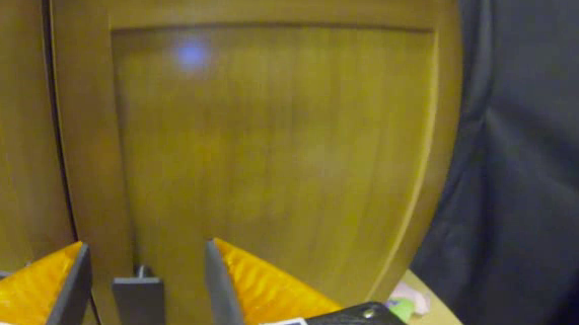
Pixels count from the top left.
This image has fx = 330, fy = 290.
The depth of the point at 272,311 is 10 cm.
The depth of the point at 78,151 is 14 cm.
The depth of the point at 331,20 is 16 cm.
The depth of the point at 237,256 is 14 cm.
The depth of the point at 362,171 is 22 cm.
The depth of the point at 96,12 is 11 cm.
